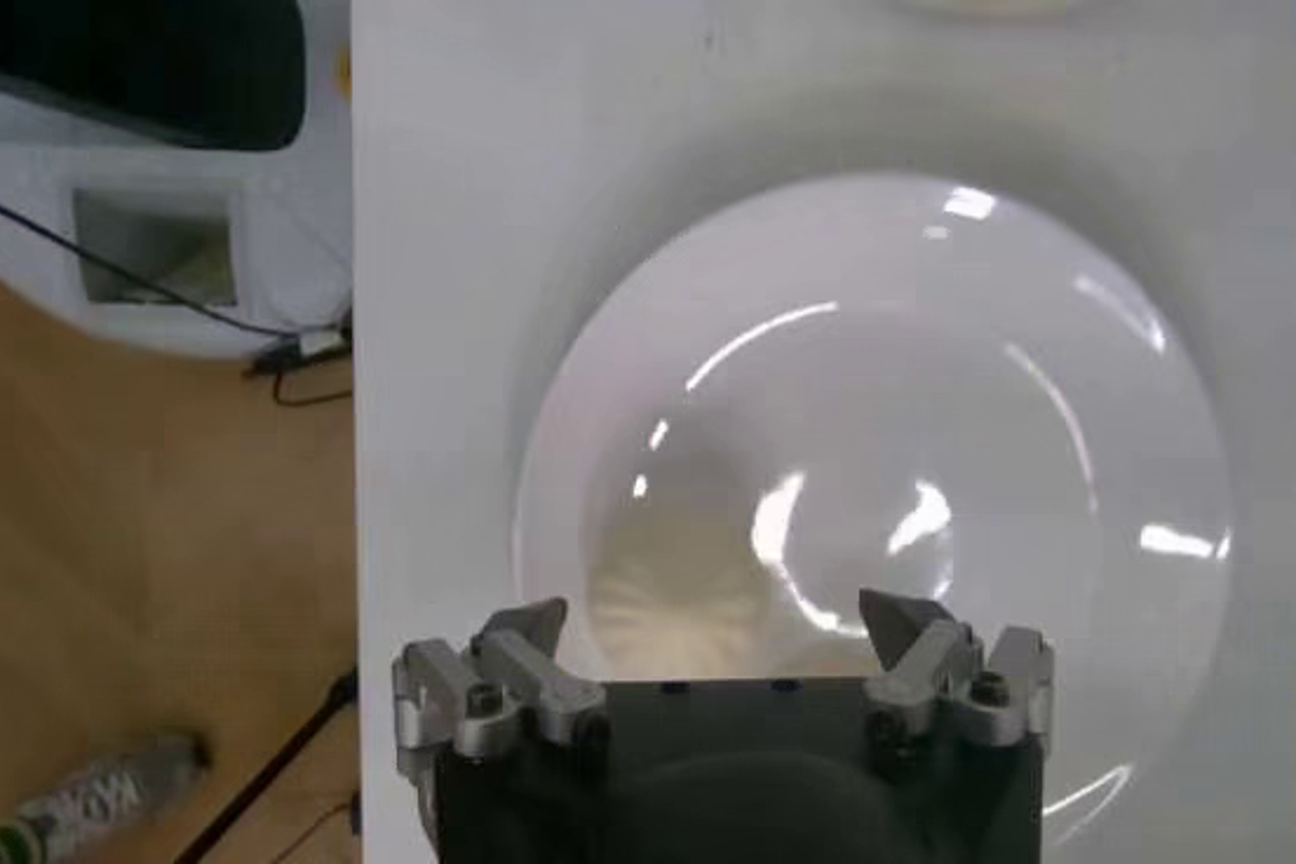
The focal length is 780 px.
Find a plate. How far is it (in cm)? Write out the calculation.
Position in the image: (874, 397)
Endpoints: (569, 353), (1224, 591)
Apparent span = √((1224 − 569)² + (591 − 353)²) = 697 px
Actual span ≈ 31.1 cm
Distance = focal length × actual span / apparent span = 780 × 31.1 / 697 = 34.8 cm
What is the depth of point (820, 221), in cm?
33.1
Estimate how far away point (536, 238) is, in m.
0.349
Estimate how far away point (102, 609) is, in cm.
111.0
